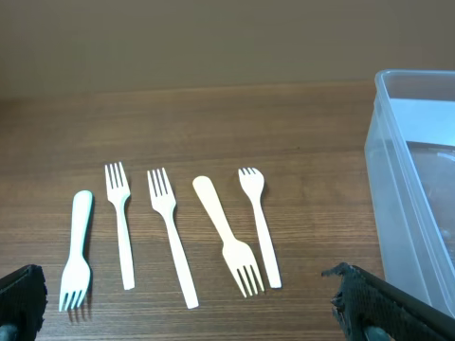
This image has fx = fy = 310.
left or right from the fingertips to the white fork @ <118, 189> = left
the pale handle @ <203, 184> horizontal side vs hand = right
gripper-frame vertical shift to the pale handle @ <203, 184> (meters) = down: 0.105
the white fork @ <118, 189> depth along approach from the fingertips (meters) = 0.256
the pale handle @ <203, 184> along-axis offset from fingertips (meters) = 0.255
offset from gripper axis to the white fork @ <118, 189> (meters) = left: 0.092, down: 0.113
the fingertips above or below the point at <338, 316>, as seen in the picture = above
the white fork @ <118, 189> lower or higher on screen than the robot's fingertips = higher
